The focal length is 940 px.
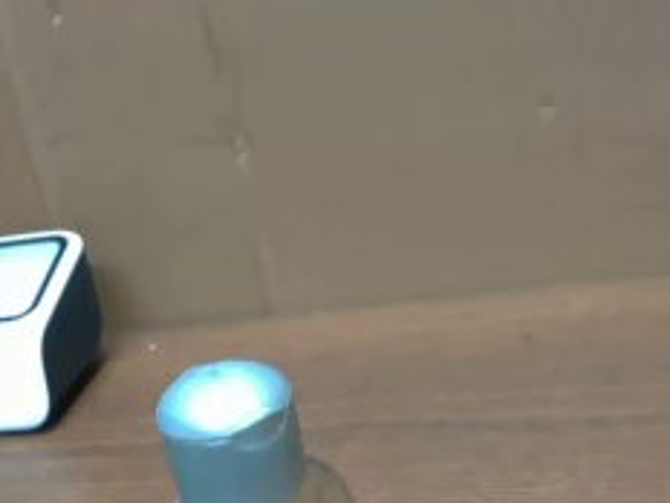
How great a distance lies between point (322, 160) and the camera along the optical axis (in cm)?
61.9

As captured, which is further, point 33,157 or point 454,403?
point 33,157

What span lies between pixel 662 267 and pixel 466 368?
0.160m

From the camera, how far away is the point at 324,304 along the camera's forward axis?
0.655 metres

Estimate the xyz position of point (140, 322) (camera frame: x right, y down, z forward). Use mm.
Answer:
(-145, 53, 681)

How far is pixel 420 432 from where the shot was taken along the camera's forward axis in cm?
48.3

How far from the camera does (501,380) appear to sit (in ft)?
1.715

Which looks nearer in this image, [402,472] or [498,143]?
[402,472]

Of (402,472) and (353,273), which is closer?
(402,472)

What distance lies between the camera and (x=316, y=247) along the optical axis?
2.103 feet

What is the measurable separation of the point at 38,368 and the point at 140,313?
0.147 meters

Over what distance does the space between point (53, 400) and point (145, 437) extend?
68 mm

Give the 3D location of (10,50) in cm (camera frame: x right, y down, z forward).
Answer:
(-21.7, -13.3, 62.2)

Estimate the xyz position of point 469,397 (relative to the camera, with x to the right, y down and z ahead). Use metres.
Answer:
(0.072, 0.080, 0.511)

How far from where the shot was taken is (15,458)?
0.526m

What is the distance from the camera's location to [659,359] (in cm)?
51.6

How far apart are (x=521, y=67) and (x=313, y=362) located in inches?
8.49

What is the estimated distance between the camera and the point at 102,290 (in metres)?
0.675

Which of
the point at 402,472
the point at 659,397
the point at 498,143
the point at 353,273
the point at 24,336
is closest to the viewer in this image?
the point at 402,472

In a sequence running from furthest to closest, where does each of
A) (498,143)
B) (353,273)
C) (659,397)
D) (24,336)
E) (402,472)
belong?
(353,273) > (498,143) > (24,336) > (659,397) > (402,472)

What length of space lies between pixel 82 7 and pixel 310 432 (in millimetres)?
312

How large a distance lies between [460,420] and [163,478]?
0.159m

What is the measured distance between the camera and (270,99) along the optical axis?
0.609 m
